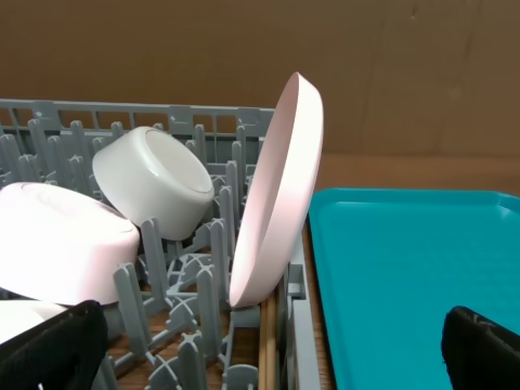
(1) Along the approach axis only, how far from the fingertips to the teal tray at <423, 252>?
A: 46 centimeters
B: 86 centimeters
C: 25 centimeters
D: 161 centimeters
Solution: C: 25 centimeters
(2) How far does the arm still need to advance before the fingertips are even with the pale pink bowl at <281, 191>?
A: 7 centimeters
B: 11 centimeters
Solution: B: 11 centimeters
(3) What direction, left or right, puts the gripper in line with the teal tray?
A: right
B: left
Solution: A: right
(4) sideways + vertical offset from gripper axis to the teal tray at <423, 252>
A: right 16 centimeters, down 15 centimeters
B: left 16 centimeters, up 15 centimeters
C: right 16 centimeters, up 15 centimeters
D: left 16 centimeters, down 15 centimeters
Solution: A: right 16 centimeters, down 15 centimeters
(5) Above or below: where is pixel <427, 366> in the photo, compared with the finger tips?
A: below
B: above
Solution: A: below
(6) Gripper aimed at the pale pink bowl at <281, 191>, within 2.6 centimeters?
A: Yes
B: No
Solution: A: Yes
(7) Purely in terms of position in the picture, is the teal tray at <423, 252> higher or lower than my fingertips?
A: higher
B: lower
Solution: A: higher
